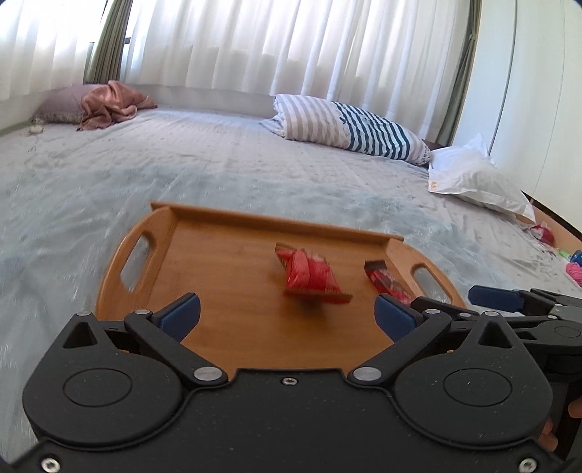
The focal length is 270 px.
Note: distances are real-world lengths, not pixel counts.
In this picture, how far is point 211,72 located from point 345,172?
112.3cm

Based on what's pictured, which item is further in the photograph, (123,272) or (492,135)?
(492,135)

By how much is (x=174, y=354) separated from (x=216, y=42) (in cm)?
171.5

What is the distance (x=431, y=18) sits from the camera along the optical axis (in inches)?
50.23

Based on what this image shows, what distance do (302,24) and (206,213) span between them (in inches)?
60.51

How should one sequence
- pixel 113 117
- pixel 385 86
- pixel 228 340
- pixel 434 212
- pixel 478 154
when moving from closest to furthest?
pixel 228 340
pixel 434 212
pixel 113 117
pixel 478 154
pixel 385 86

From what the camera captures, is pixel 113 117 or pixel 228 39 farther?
pixel 228 39

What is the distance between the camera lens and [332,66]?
1.45 meters

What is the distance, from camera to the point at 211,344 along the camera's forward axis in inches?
7.66

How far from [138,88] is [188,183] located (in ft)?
4.64

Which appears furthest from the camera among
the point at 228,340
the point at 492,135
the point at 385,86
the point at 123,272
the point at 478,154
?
the point at 385,86

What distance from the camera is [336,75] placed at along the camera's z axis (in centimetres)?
146.4

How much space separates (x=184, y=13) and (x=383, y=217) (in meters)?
1.62

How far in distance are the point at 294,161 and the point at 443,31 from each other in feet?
5.70

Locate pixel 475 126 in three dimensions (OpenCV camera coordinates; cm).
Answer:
(118.8, -66.4, 135.3)

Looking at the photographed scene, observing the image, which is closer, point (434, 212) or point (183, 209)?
point (183, 209)

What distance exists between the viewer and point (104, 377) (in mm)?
49

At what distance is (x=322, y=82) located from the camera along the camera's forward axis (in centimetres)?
149.3

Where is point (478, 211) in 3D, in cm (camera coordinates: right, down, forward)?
(73.6, -7.2, 87.8)

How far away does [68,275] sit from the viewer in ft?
0.65

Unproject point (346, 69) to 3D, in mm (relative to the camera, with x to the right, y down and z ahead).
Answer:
(352, -1000, 1465)

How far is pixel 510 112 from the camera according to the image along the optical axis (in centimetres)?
104.5

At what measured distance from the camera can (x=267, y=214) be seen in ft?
1.41
